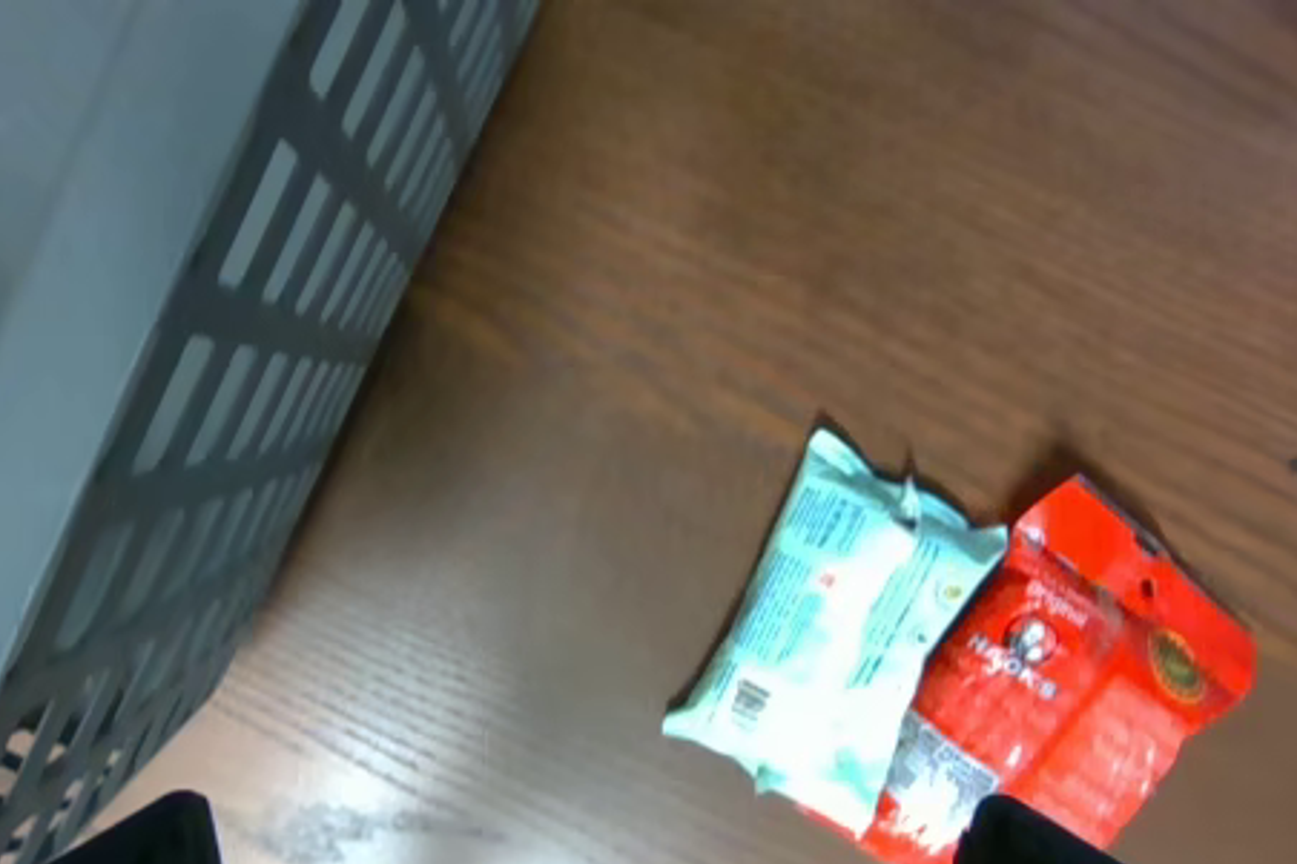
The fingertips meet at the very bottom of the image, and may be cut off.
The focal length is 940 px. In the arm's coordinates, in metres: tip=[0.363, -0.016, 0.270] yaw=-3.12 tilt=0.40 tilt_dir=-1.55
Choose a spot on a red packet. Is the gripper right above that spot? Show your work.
Red packet: pixel (1094, 661)
Going straight down, the gripper lands at: (578, 560)
Gap right in the picture ≈ 0.187 m
Gap up in the picture ≈ -0.032 m
Picture right, in the arm's axes = (cos(yaw), sin(yaw)) = (cos(-3.12), sin(-3.12)) = (-1.000, -0.022)
Picture up, in the arm's axes = (-sin(yaw), cos(yaw)) = (0.022, -1.000)
Move = gap right × picture right + gap up × picture up = 0.187 × (-1.000, -0.022) + (-0.032) × (0.022, -1.000) = (-0.188, 0.028) m
New position = tip + move = (0.363, -0.016) + (-0.188, 0.028) = (0.175, 0.012) m
Distance to move = √((-0.188)² + 0.028²) = 0.190 m
Lined up (within 0.02 m)? 0.190 ≥ 0.02, so no
